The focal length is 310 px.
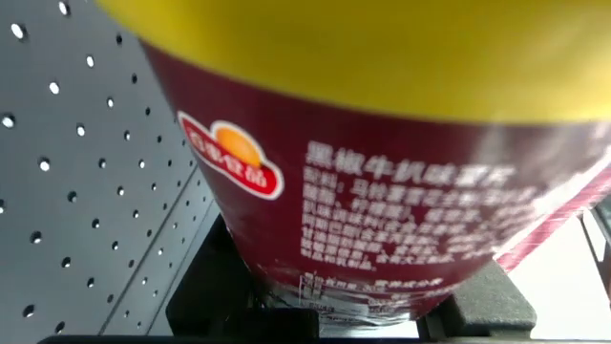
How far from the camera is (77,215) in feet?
0.534

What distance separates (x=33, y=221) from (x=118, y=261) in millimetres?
72

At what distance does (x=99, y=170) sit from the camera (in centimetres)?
17.2

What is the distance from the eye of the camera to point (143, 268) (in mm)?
228

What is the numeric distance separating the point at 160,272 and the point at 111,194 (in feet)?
0.314

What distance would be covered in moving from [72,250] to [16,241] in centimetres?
3.1

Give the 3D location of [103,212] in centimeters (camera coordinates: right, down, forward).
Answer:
(-11.9, 2.2, 18.1)

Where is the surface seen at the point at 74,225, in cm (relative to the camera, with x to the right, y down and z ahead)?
(-12.2, 2.6, 16.2)

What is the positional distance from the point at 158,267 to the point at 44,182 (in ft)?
0.420

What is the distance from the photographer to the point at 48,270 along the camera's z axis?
0.493ft

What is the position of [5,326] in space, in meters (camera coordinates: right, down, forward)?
(-0.132, 0.066, 0.135)

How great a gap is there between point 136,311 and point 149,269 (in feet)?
0.100

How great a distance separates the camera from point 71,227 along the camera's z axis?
15.9 cm

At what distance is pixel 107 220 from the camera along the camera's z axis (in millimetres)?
185

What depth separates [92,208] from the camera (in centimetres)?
17.2

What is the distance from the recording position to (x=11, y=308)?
136 mm

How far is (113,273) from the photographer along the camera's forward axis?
0.644 feet

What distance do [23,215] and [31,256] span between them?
21mm
